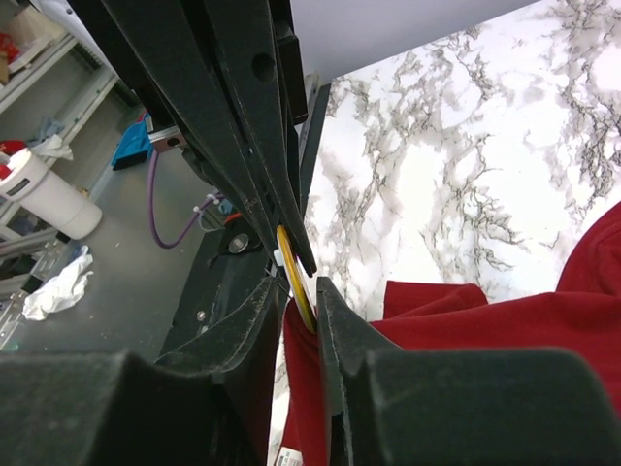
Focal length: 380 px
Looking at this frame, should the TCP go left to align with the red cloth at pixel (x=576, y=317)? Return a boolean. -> False
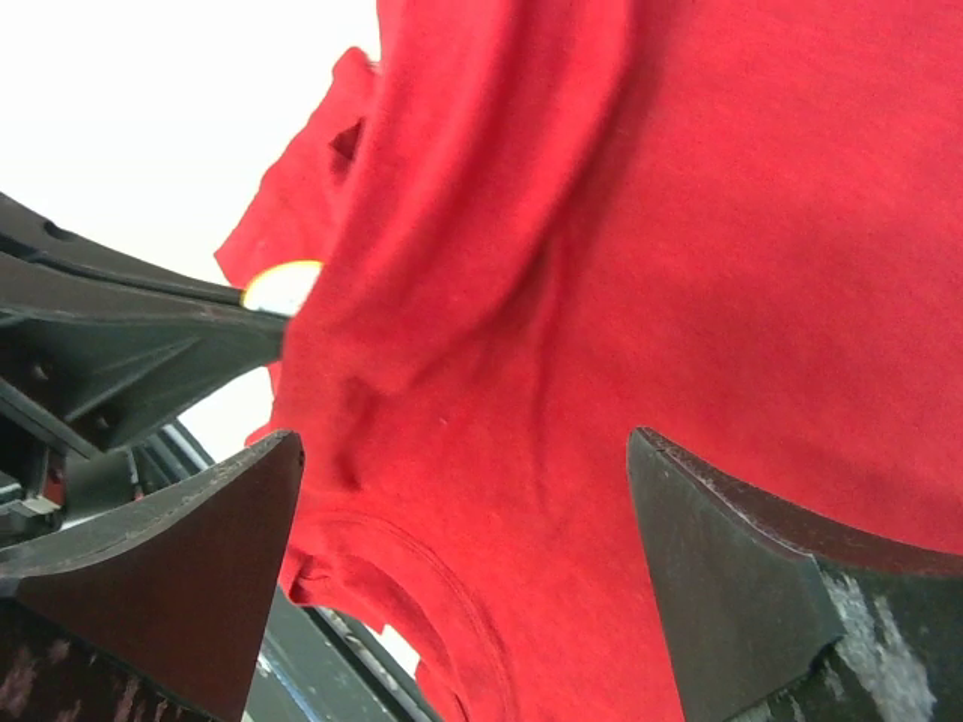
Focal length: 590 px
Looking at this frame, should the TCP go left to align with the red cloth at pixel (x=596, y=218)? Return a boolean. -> False
